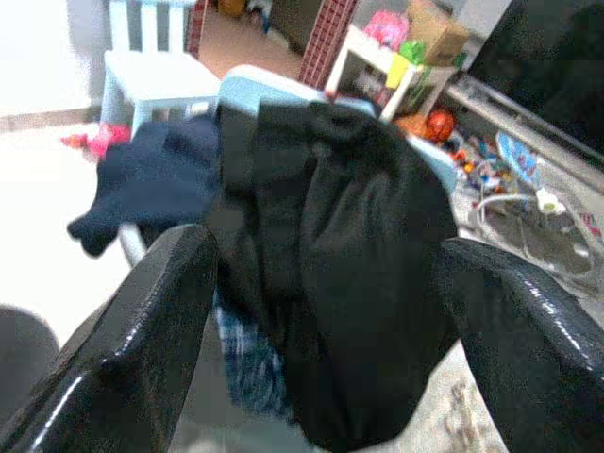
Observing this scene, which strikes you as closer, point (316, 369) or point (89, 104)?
point (316, 369)

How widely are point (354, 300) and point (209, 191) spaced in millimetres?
172

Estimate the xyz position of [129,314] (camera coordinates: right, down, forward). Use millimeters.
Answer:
(-29, 15, 62)

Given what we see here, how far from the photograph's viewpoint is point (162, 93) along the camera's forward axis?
1.113 m

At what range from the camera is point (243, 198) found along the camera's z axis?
0.334m

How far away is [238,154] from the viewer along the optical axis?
0.362m

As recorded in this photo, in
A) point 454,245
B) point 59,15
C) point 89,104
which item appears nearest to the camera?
point 454,245

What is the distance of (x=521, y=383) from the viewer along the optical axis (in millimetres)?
68

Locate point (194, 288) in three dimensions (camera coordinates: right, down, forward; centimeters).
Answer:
(-2.4, 1.4, 8.3)

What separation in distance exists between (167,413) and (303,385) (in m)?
0.229

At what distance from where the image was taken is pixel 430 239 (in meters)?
0.309

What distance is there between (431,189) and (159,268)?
0.937 feet

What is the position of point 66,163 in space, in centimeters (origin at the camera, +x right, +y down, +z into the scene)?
(-74.3, -19.2, 118.9)

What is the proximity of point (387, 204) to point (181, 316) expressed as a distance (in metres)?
0.251

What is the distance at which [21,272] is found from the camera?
35.27 inches

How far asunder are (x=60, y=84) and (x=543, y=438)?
148.3 cm

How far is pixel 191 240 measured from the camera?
0.087m

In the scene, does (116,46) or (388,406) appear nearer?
(388,406)

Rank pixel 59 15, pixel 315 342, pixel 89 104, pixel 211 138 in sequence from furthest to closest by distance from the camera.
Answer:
pixel 89 104, pixel 59 15, pixel 211 138, pixel 315 342

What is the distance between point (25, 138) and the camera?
120.9 cm

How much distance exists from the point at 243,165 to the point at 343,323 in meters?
0.166

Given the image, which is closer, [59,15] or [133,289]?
[133,289]

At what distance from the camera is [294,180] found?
31.8 cm
